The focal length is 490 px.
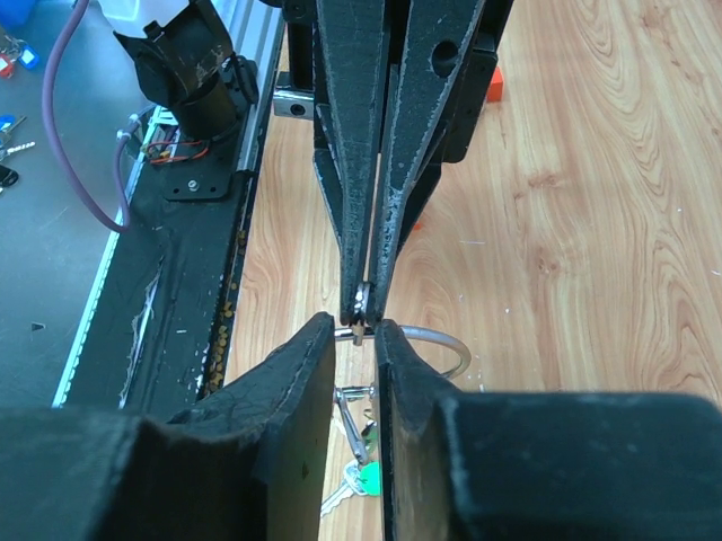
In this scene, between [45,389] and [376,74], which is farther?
[45,389]

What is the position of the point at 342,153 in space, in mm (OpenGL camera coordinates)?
(-5, 33, -138)

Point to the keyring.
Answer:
(432, 333)

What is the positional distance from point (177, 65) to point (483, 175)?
0.959 feet

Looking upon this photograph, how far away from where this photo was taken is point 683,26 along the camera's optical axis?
1.698ft

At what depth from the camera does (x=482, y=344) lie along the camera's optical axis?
390mm

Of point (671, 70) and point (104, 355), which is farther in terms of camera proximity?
point (671, 70)

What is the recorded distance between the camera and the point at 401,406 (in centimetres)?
7.9

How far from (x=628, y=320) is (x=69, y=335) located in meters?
0.486

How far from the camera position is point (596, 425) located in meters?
0.032

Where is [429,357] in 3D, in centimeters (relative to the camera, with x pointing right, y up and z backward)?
(5.6, -7.1, -39.2)

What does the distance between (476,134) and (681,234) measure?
0.209m

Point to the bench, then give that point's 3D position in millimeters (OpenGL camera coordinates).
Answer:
[633,225], at (241, 39, -419)

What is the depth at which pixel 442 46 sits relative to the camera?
0.433 ft

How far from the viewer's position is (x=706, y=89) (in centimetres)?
47.4

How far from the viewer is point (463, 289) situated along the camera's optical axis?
415mm

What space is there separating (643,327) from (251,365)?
0.321m

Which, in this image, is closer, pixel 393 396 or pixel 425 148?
pixel 393 396

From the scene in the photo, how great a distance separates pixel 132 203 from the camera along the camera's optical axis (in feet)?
1.665
